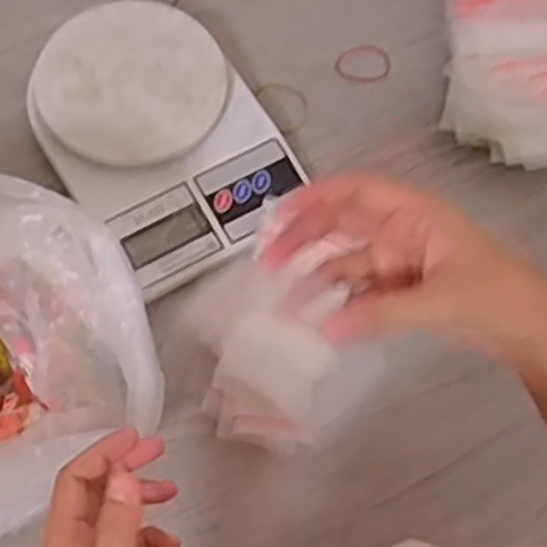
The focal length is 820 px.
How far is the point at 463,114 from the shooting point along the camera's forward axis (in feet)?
2.07

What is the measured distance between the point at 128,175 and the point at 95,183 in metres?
0.02

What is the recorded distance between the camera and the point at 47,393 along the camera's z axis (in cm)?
48.2

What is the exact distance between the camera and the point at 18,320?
0.49 m

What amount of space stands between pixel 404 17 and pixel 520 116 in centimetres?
13.0

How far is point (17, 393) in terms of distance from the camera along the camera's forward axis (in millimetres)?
493

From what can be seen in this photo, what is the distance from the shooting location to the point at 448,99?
64.0 centimetres

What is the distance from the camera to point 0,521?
0.39 m

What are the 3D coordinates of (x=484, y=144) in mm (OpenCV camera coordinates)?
(141, -85, 619)

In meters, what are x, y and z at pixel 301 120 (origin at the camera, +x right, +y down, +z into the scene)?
(0.017, -0.110, 0.641)

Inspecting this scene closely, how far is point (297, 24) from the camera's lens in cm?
68.7

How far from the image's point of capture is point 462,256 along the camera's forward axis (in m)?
0.38

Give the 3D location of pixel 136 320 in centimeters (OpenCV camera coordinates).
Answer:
(-7.6, 2.6, 44.6)

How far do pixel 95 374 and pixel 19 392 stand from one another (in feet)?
0.17

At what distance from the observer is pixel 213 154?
59.2cm
